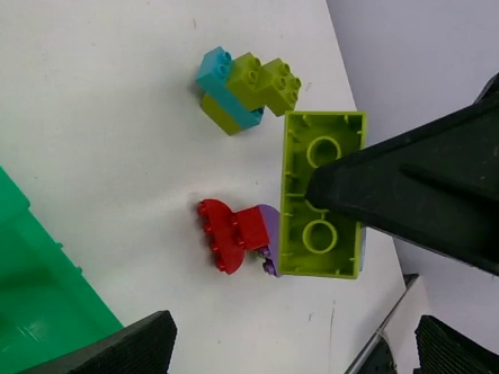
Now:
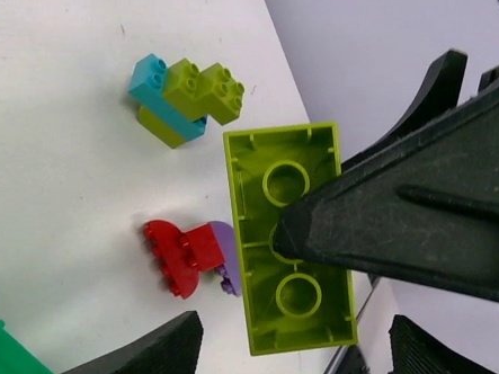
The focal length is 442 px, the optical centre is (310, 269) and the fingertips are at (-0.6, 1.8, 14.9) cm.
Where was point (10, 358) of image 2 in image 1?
[85, 301]
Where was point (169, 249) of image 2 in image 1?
[220, 227]
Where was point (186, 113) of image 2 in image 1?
[246, 103]
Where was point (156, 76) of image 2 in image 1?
[221, 67]
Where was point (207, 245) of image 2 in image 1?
[255, 226]
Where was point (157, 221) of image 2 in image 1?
[211, 200]
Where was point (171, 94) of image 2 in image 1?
[234, 84]
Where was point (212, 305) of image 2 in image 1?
[252, 285]
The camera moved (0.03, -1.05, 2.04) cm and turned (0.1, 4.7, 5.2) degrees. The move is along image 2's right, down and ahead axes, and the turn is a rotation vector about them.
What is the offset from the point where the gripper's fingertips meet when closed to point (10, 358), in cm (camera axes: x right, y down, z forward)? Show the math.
Match in image 1: (85, 301)
Lens distortion: small
Corrected for the turn = (85, 301) rotated by (-0.1, -4.7, -5.2) degrees = (41, 326)
Disparity in y = 326 - 358 = -32 px
Pixels from centre = 326 - 269 = 57 px
Depth = (focal length * move down - pixels from centre * move ahead) / disparity = (442 * (-1.05) - 57 * 2.04) / (-32) = (-464.1 - 116.28) / (-32) = -580.38 / (-32) = 18.1 cm
Right of the camera ~ -12.5 cm
Down from the camera ~ 3.7 cm
From the fingertips = (right, down, depth) - fingertips = (-12.5, 3.7, 18.1) - (-0.6, 1.8, 14.9) = (-11.9, 1.9, 3.2) cm
Between the fingers? no
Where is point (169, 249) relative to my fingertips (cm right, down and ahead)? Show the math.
Match in image 1: (220, 227)
Lens distortion: small
Corrected for the turn = (220, 227) rotated by (-0.1, -4.7, -5.2) degrees = (178, 237)
Disparity in y = 237 - 249 = -12 px
Pixels from centre = 237 - 269 = -32 px
Depth = (focal length * move down - pixels from centre * move ahead) / disparity = (442 * (-1.05) - (-32) * 2.04) / (-12) = (-464.1 - (-65.28)) / (-12) = -398.82 / (-12) = 33.2 cm
Right of the camera = (x - centre x) * depth / focal length = (169 - 310) * 33.2 / 442 = -10.6 cm
Down from the camera = (y - centre y) * depth / focal length = (249 - 269) * 33.2 / 442 = -1.5 cm
From the fingertips = (right, down, depth) - fingertips = (-10.6, -1.5, 33.2) - (-0.6, 1.8, 14.9) = (-10.0, -3.3, 18.3) cm
Between the fingers? no
